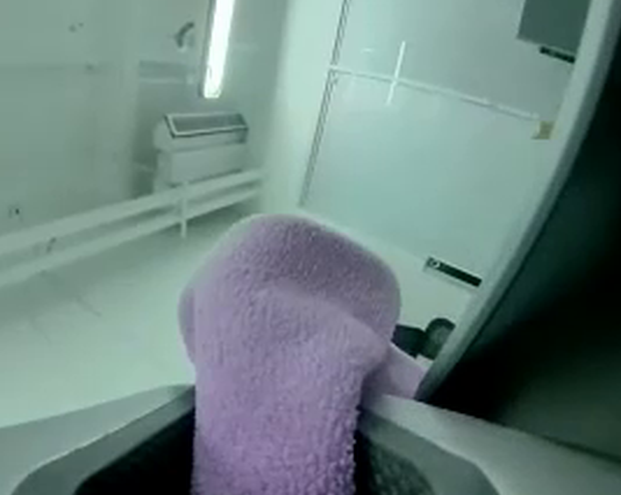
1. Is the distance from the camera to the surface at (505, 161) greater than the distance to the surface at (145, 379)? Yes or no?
Yes
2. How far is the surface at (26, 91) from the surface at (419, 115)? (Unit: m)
2.68 m
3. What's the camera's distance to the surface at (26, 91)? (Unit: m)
1.66 m
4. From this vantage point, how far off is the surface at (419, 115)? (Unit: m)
2.37 m
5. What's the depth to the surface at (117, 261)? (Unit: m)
2.18 m
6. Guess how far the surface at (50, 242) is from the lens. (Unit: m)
1.65 m
